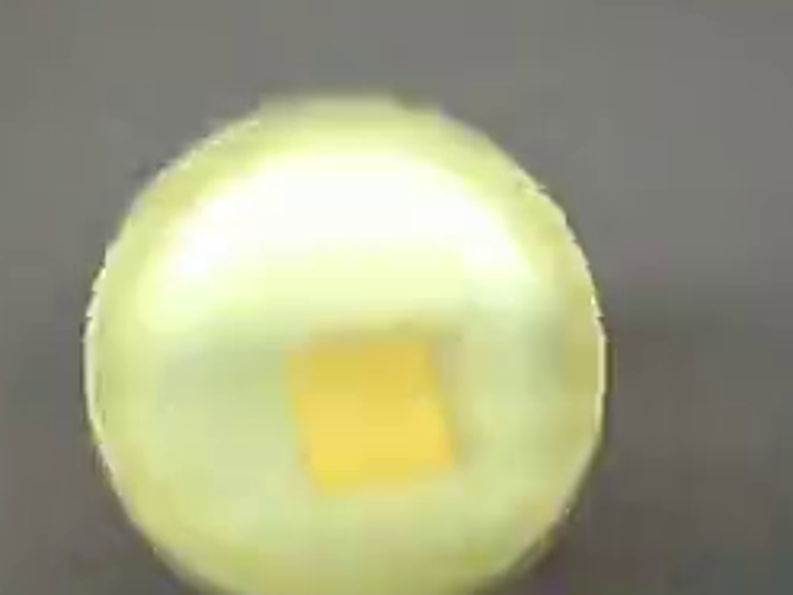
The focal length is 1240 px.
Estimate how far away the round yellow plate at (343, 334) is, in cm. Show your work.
True span ≈ 18.3 cm
Edges: (87, 366), (602, 366)
Span in pixels = 602 − 87 = 515 px
Depth = focal length × true span / span in pixels = 1240 × 18.3 / 515 = 44.1 cm
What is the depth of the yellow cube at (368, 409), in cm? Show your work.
True span ≈ 5.5 cm
Edges: (354, 336), (384, 487)
Span in pixels = √((384 − 354)² + (487 − 336)²) = 154 px
Depth = focal length × true span / span in pixels = 1240 × 5.5 / 154 = 44.3 cm
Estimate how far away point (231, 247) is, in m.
0.439
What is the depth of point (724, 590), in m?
0.463
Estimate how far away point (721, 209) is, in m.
0.443
